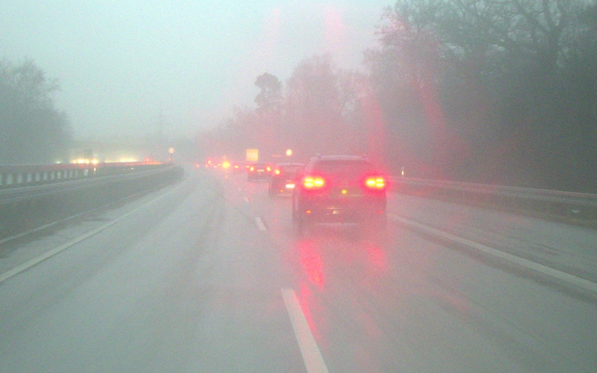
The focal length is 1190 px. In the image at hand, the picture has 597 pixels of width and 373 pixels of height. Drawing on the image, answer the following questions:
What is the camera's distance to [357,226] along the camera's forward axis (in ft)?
76.7

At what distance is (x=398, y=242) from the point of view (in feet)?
76.8

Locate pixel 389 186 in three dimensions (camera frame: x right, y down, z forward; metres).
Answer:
(1.80, -0.01, 23.48)

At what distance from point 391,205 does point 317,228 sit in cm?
153

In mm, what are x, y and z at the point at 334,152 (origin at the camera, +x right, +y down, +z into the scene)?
(716, -662, 23601)

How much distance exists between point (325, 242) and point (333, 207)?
72cm

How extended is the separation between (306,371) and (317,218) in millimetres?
14968

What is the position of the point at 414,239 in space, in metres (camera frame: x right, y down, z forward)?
(2.28, 1.03, 23.39)

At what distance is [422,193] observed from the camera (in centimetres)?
2345

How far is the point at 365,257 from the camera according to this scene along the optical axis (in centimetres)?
2340

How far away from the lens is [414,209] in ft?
76.8

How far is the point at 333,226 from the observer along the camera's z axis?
76.6 ft

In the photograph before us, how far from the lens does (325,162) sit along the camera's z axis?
2349 cm

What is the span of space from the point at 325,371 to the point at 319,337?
52.4 inches

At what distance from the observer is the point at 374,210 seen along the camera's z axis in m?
23.4

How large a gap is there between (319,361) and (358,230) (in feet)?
47.6

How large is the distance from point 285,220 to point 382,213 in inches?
74.9

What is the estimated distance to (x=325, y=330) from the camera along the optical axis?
10529mm
